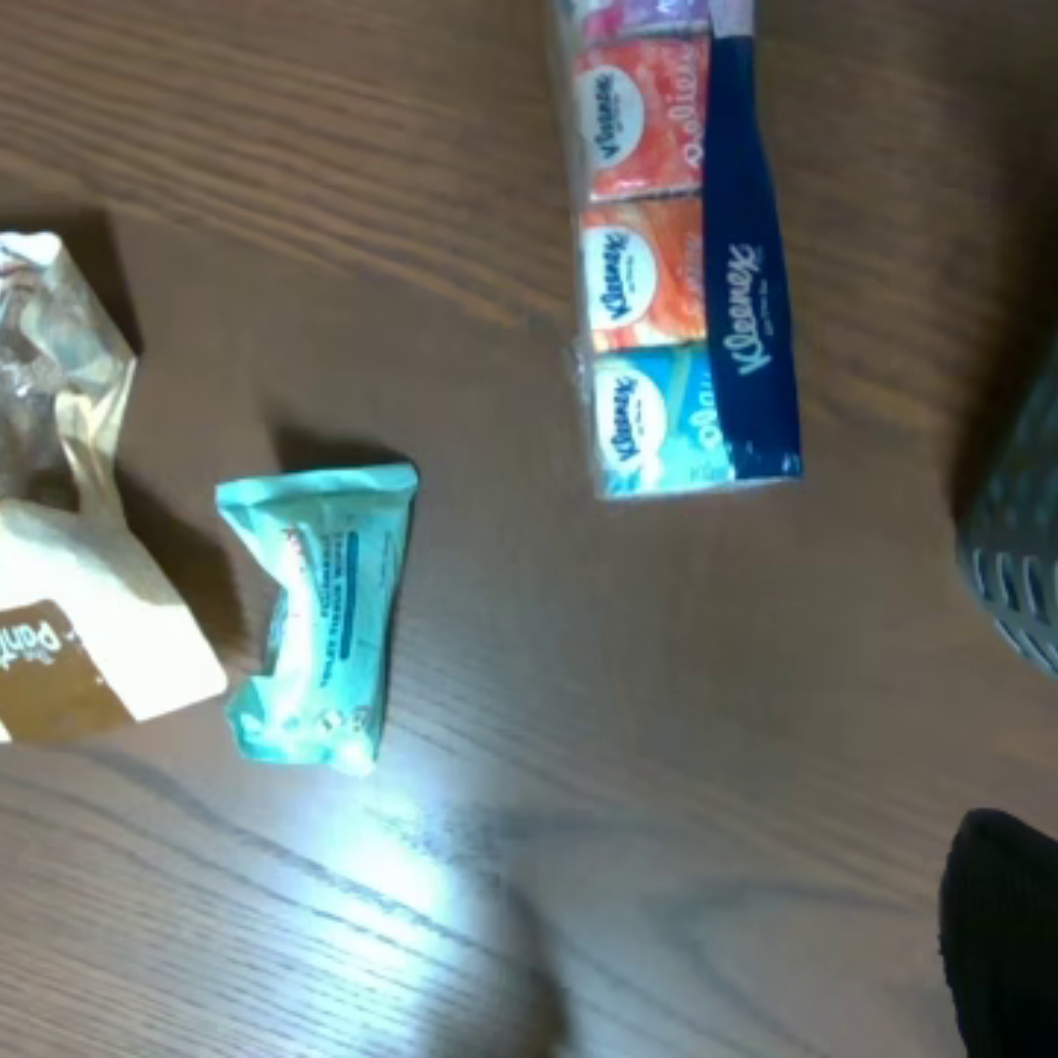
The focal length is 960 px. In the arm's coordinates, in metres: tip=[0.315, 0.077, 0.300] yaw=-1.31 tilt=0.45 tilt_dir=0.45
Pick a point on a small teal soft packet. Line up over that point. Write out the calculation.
Small teal soft packet: at (318, 518)
Spot straight below the gripper: (475, 597)
Offset right in the image ≈ -0.059 m
Offset up in the image ≈ 0.033 m
Image right, in the arm's axes = (cos(yaw), sin(yaw)) = (cos(-1.31), sin(-1.31)) = (0.258, -0.966)
Image up, in the arm's axes = (-sin(yaw), cos(yaw)) = (0.966, 0.258)
Move = offset right · image right + offset up · image up = -0.059 · (0.258, -0.966) + 0.033 · (0.966, 0.258) = (0.017, 0.066) m
Goal = tip + move = (0.315, 0.077) + (0.017, 0.066) = (0.332, 0.143) m
Distance to move = √(0.017² + 0.066²) = 0.068 m
Lined up before the move (within 0.02 m)? 0.068 ≥ 0.02, so no
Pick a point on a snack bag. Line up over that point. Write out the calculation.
Snack bag: at (57, 648)
Spot straight below the gripper: (475, 597)
Offset right in the image ≈ -0.166 m
Offset up in the image ≈ -0.020 m
Image right, in the arm's axes = (cos(yaw), sin(yaw)) = (cos(-1.31), sin(-1.31)) = (0.258, -0.966)
Image up, in the arm's axes = (-sin(yaw), cos(yaw)) = (0.966, 0.258)
Move = offset right · image right + offset up · image up = -0.166 · (0.258, -0.966) + (-0.020) · (0.966, 0.258) = (-0.062, 0.155) m
Goal = tip + move = (0.315, 0.077) + (-0.062, 0.155) = (0.253, 0.232) m
Distance to move = √((-0.062)² + 0.155²) = 0.167 m
Lined up before the move (within 0.02 m)? 0.167 ≥ 0.02, so no
